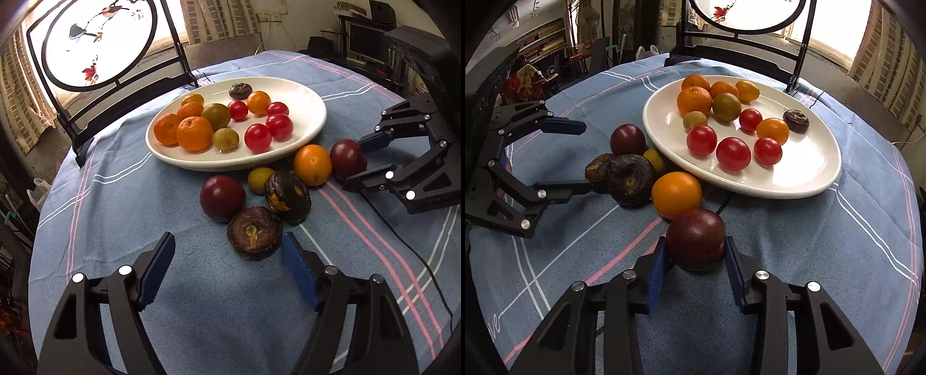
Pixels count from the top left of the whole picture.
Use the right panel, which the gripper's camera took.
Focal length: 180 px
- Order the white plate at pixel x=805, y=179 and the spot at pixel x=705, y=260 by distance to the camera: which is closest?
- The closer one is the spot at pixel x=705, y=260.
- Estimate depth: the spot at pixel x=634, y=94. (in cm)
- It's roughly 27.4 centimeters from the lens.
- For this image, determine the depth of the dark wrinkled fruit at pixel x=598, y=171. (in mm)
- I'd say 144 millimeters.
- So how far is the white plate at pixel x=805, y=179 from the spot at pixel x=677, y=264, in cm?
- Roughly 15.2 centimeters in a straight line.
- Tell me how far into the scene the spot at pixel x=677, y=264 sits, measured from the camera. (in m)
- Close to 0.123 meters.
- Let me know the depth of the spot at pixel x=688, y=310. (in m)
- 0.104 meters from the camera.
